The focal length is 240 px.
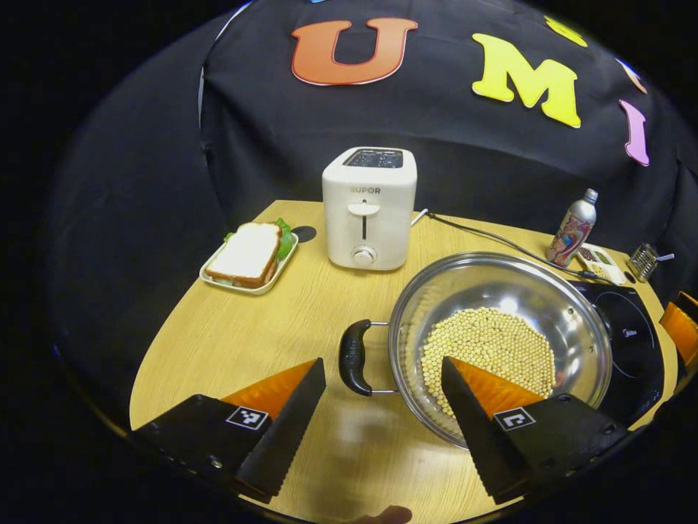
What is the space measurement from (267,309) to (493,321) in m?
0.293

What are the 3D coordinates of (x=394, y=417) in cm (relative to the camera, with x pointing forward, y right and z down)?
(17.3, 3.5, 16.8)

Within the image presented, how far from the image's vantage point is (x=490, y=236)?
408 mm

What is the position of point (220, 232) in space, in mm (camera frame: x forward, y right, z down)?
(610, -384, -97)

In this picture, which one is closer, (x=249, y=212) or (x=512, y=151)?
(x=512, y=151)

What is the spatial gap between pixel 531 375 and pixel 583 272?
297 millimetres

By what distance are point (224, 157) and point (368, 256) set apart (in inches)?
21.55

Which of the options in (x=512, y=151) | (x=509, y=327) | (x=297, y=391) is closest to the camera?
(x=297, y=391)

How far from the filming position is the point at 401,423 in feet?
0.546

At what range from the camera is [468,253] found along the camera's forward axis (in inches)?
9.88

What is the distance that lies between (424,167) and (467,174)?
4.40 inches

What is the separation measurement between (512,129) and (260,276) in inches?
25.98

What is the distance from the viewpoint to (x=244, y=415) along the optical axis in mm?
71

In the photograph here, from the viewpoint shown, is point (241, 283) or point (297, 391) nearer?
point (297, 391)

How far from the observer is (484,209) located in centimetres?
54.1

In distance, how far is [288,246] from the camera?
0.362 meters

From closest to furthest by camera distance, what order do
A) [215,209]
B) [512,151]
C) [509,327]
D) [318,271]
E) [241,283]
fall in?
[509,327] → [241,283] → [318,271] → [512,151] → [215,209]

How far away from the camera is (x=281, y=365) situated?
0.739ft

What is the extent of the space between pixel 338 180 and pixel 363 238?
0.291 feet

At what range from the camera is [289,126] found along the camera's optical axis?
0.474 m

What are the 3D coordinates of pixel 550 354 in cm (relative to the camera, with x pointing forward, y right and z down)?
(18.6, 24.3, 13.3)

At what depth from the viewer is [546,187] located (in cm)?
44.2

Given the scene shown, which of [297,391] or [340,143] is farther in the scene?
[340,143]
